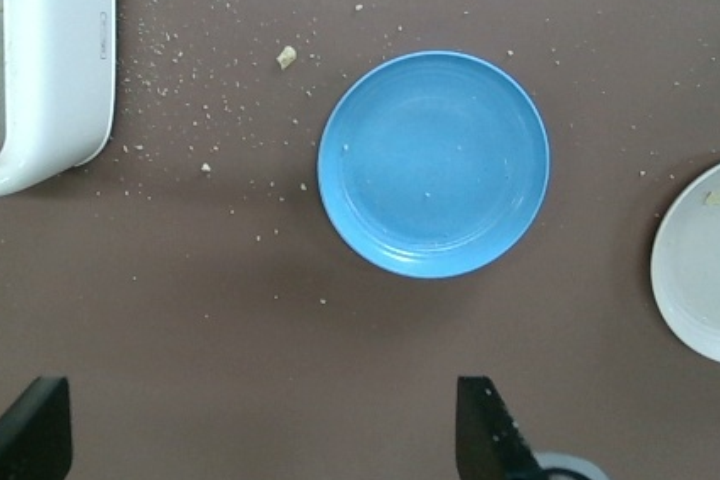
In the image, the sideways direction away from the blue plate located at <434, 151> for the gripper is left.
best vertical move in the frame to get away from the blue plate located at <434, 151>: down
